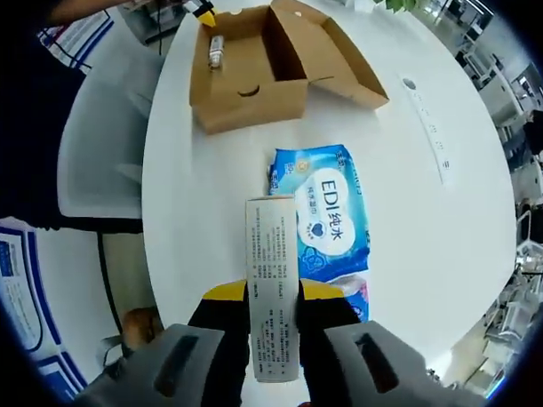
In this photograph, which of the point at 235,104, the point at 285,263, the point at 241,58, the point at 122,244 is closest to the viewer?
the point at 285,263

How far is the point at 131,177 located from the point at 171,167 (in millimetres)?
92

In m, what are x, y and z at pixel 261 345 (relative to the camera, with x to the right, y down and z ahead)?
(-0.005, 0.078, 0.081)

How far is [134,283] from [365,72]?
4.001 ft

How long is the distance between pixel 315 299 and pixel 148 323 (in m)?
0.738

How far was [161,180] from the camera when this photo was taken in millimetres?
275

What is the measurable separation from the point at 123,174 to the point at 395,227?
0.469 m

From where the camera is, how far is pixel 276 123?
0.919 feet

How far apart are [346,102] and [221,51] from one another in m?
0.276

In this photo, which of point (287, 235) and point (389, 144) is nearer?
point (287, 235)

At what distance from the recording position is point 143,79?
1.010ft

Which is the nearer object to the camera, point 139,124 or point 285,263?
point 285,263

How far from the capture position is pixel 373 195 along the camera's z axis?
0.846 ft

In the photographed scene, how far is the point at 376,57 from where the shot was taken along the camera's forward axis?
0.996ft

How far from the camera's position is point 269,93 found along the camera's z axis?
0.205 metres

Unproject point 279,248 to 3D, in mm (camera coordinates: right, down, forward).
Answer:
(4, 23, 95)

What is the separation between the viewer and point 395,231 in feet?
0.815

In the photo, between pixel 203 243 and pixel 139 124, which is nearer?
pixel 203 243

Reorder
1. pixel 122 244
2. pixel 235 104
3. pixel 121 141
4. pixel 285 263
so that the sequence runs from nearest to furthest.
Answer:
pixel 285 263, pixel 235 104, pixel 121 141, pixel 122 244

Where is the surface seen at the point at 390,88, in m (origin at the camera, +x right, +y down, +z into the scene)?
(0.259, -0.249, 0.288)

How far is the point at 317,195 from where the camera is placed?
225 mm

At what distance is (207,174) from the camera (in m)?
0.273

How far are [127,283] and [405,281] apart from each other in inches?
45.90
